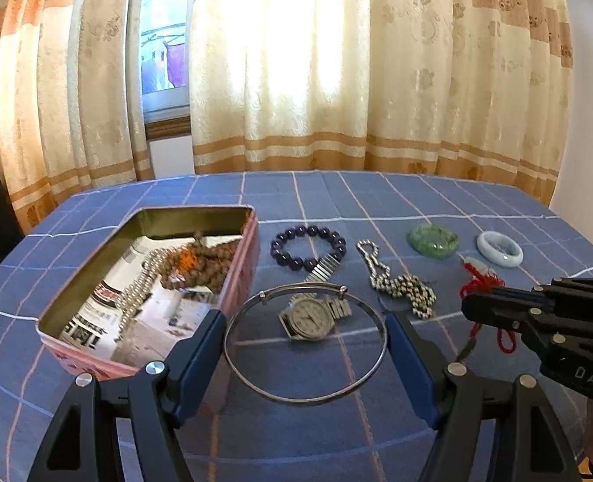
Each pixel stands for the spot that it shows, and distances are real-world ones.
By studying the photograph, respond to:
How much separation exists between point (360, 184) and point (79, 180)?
90.3 cm

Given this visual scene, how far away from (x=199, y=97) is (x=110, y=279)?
63.9 centimetres

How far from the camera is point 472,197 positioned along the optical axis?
0.454 metres

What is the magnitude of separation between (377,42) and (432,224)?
2.308 ft

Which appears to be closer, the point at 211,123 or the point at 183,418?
the point at 183,418

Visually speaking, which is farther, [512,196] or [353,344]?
[512,196]

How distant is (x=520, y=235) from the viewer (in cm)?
32.9

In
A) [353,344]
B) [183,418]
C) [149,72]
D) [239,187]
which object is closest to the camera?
[183,418]

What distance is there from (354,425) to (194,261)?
0.197 meters

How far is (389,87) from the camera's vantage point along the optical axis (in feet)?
2.422

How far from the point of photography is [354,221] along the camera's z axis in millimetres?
352

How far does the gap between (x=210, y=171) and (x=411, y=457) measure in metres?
0.837

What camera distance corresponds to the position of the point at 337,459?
0.112 metres

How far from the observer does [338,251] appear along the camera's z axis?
28.0 centimetres

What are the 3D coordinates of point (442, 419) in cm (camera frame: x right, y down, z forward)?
(4.1, 5.0, 5.5)

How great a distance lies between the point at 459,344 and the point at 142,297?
0.922 ft

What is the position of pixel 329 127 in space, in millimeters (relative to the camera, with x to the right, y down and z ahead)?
(108, -381, 841)

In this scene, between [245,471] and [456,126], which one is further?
[456,126]

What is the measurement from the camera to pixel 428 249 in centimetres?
28.2

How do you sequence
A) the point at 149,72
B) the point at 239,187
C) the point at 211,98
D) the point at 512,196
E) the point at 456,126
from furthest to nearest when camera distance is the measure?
1. the point at 149,72
2. the point at 456,126
3. the point at 211,98
4. the point at 512,196
5. the point at 239,187

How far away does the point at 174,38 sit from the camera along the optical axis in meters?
1.024

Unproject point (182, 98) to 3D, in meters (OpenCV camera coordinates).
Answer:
(-0.411, -0.509, 0.797)

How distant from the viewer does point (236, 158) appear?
2.745 ft
